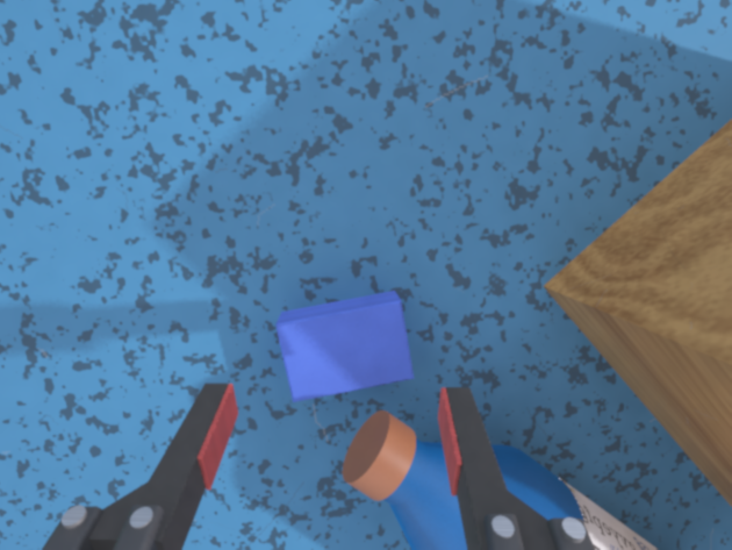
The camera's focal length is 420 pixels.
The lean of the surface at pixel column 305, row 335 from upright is 90°.
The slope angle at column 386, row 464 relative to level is 18°.
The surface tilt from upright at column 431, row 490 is 54°.
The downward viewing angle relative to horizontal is 79°.
